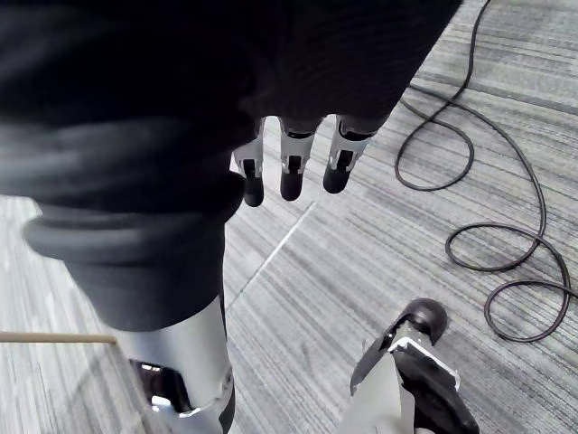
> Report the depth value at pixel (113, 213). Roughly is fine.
5 centimetres
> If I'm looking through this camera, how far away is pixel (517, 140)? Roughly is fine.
46 centimetres
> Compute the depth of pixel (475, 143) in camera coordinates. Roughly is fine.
49 centimetres
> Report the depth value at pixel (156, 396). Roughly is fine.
7 centimetres
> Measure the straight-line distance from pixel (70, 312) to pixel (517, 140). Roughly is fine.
130 centimetres
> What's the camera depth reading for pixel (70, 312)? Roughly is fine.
95 centimetres
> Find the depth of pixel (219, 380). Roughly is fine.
8 centimetres
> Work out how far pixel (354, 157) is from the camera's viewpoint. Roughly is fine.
16 centimetres
